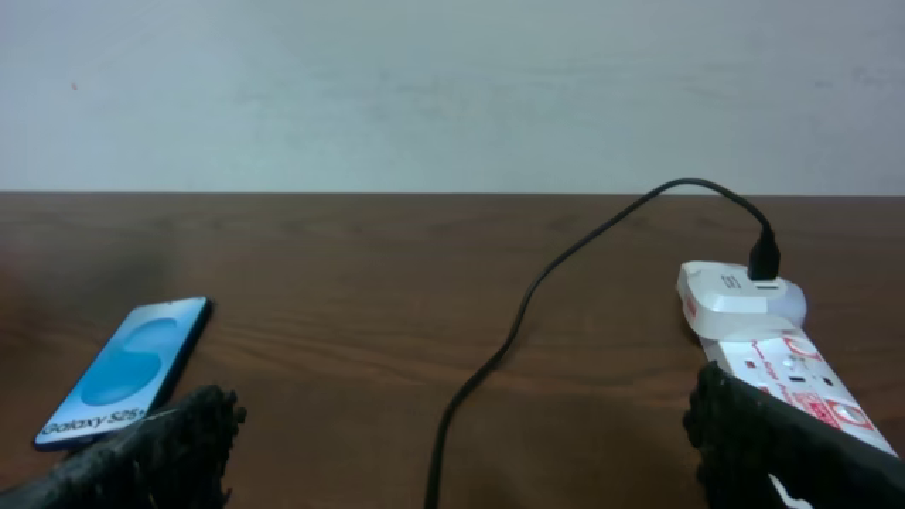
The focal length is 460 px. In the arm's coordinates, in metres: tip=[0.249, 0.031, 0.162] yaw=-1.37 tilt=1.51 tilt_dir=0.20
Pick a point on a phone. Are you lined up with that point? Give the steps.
Phone: at (126, 371)
Spot straight below the gripper: below the picture
Gap right in the picture ~ -0.262 m
Gap up in the picture ~ 0.199 m
Picture right, in the arm's axes = (cos(yaw), sin(yaw)) = (cos(-1.37), sin(-1.37)) = (0.199, -0.980)
Picture up, in the arm's axes = (-sin(yaw), cos(yaw)) = (0.980, 0.199)
Move = gap right * picture right + gap up * picture up = -0.262 * (0.199, -0.980) + 0.199 * (0.980, 0.199) = (0.143, 0.296) m
Goal = tip + move = (0.249, 0.031) + (0.143, 0.296) = (0.392, 0.327) m
Distance to move = sqrt(0.143**2 + 0.296**2) = 0.329 m
Lined up (within 0.02 m)? 0.329 >= 0.02, so no
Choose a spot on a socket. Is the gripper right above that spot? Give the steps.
Socket: at (771, 340)
Spot straight below the gripper: below the picture
Gap right in the picture ~ 0.206 m
Gap up in the picture ~ 0.176 m
Picture right, in the arm's axes = (cos(yaw), sin(yaw)) = (cos(-1.37), sin(-1.37)) = (0.199, -0.980)
Picture up, in the arm's axes = (-sin(yaw), cos(yaw)) = (0.980, 0.199)
Move = gap right * picture right + gap up * picture up = 0.206 * (0.199, -0.980) + 0.176 * (0.980, 0.199) = (0.213, -0.167) m
Goal = tip + move = (0.249, 0.031) + (0.213, -0.167) = (0.462, -0.136) m
Distance to move = sqrt(0.213**2 + (-0.167)**2) = 0.271 m
Lined up (within 0.02 m)? 0.271 >= 0.02, so no
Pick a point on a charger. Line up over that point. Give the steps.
Charger: at (741, 299)
Spot straight below the gripper: below the picture
Gap right in the picture ~ 0.187 m
Gap up in the picture ~ 0.188 m
Picture right, in the arm's axes = (cos(yaw), sin(yaw)) = (cos(-1.37), sin(-1.37)) = (0.199, -0.980)
Picture up, in the arm's axes = (-sin(yaw), cos(yaw)) = (0.980, 0.199)
Move = gap right * picture right + gap up * picture up = 0.187 * (0.199, -0.980) + 0.188 * (0.980, 0.199) = (0.221, -0.146) m
Goal = tip + move = (0.249, 0.031) + (0.221, -0.146) = (0.470, -0.115) m
Distance to move = sqrt(0.221**2 + (-0.146)**2) = 0.265 m
Lined up before moving (within 0.02 m)? 0.265 >= 0.02, so no
